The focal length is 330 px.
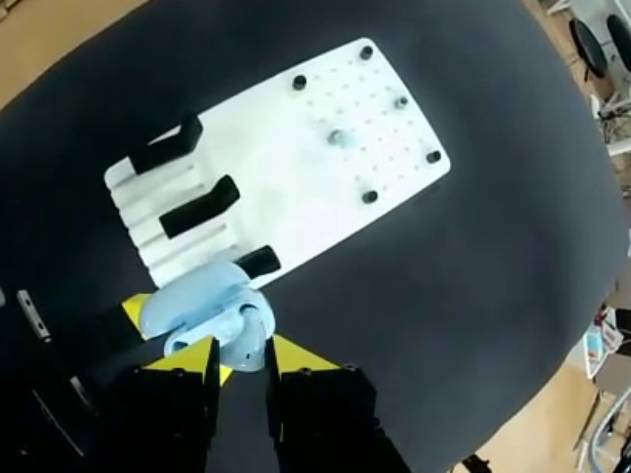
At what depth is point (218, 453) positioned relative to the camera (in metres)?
0.27

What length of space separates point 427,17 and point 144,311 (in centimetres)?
40.9

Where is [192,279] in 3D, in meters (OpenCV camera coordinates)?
(-0.046, 0.016, 0.116)

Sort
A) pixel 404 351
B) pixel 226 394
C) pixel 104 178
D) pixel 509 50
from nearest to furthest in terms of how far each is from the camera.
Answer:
pixel 104 178 → pixel 226 394 → pixel 404 351 → pixel 509 50

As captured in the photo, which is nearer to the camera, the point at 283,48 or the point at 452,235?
the point at 283,48

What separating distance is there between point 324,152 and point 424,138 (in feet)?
0.34

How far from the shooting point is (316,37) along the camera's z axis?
0.945ft

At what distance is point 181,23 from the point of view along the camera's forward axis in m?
0.27

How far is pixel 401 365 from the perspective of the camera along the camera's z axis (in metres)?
0.30

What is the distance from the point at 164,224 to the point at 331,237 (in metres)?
0.14

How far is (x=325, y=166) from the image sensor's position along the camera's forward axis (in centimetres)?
28.2

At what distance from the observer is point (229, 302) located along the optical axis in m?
0.12

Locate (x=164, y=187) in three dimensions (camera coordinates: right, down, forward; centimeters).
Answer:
(-12.8, -4.2, 25.7)

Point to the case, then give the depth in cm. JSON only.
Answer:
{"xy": [215, 313], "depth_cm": 11.5}

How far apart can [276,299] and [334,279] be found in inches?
2.13

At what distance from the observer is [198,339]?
0.361ft

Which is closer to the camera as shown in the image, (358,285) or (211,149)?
(211,149)

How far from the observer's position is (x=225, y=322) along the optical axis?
0.11 meters
